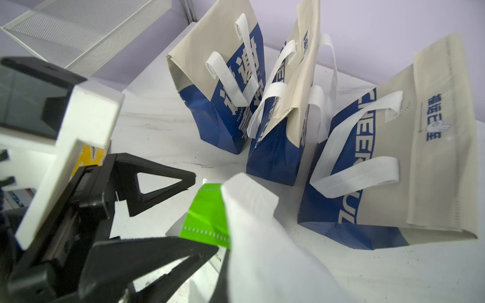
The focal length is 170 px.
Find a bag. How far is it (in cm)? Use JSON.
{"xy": [219, 77], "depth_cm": 27.1}
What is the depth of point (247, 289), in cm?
6.2
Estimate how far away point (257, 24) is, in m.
0.329
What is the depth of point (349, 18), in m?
0.421
